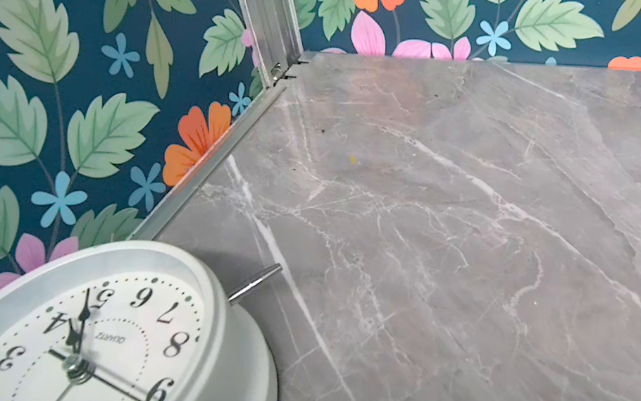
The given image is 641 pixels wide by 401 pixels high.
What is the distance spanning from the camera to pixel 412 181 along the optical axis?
302 mm

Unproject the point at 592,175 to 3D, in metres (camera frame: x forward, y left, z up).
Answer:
(0.269, -0.172, 0.015)

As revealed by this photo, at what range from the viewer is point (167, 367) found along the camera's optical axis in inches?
7.15

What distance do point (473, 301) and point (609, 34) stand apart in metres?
0.301

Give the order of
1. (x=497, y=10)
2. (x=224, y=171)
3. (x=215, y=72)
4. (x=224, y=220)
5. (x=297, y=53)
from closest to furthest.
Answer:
(x=224, y=220) < (x=224, y=171) < (x=497, y=10) < (x=215, y=72) < (x=297, y=53)

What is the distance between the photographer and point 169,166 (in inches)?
17.05

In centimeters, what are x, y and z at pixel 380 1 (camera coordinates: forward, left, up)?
(45.5, -5.9, 18.2)

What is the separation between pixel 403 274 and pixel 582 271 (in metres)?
0.093

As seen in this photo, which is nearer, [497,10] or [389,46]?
[497,10]

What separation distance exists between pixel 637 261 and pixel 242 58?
404mm

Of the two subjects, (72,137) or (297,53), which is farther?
(297,53)

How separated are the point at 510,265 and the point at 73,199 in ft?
0.943

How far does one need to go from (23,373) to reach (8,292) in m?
0.039

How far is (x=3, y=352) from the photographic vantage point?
0.201 meters

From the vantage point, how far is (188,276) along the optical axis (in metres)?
0.206

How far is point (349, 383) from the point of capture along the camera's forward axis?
0.210m

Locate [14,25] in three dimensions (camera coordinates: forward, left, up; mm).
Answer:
(318, 169, 96)

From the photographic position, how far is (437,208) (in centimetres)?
27.8

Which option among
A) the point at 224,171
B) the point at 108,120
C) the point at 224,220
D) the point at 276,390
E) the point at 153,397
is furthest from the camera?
the point at 108,120

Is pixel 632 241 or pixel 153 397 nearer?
pixel 153 397

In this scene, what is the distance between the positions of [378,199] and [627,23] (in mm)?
281

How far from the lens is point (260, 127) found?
0.385 meters

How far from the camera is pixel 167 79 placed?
0.421 metres
